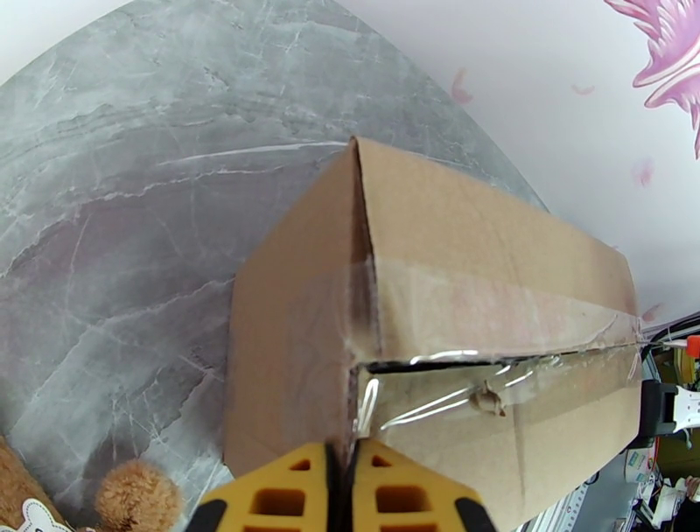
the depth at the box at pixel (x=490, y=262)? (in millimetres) about 111 millimetres
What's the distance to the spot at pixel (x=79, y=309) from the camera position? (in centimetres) about 18.8 centimetres
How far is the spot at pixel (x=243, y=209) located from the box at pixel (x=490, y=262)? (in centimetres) about 19.7 centimetres
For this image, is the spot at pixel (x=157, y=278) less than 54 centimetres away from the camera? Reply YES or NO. YES
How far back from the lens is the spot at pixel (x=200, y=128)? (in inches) about 10.3 inches
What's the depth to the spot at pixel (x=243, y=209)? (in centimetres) about 26.1 centimetres
